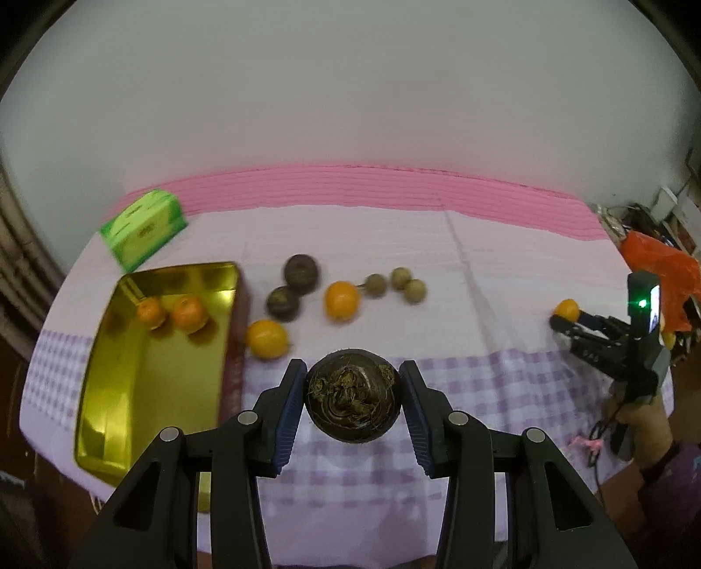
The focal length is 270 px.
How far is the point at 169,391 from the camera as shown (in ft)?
0.700

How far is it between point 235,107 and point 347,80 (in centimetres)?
20.6

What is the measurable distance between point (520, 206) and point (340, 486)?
21.64 inches

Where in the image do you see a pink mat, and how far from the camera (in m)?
[373, 188], 0.427 m

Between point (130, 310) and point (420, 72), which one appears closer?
point (130, 310)

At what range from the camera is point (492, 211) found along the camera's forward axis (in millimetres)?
419

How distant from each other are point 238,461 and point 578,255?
57.9 centimetres

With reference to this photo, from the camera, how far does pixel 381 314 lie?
0.280 meters

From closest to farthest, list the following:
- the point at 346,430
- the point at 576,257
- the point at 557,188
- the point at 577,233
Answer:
1. the point at 346,430
2. the point at 576,257
3. the point at 577,233
4. the point at 557,188

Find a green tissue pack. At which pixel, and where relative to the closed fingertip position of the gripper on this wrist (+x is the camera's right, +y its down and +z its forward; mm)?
(145, 228), offset (-296, -133, 164)

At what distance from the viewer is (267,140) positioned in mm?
430

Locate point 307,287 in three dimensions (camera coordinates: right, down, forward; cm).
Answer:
(-4.7, -1.0, 28.0)

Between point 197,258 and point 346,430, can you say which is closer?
point 346,430

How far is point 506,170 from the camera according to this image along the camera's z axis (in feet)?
1.555

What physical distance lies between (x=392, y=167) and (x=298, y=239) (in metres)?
0.265

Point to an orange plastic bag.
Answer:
[662,267]

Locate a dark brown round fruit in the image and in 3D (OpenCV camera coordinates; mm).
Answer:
(353,396), at (1, 37, 95)

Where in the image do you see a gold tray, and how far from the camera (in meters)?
[132, 394], 0.203 meters

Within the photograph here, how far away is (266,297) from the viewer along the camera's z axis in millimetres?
286

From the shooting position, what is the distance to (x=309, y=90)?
358mm

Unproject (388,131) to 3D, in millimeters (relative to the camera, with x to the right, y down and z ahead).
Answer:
(67, -305, 428)

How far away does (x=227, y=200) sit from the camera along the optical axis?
40.2 centimetres
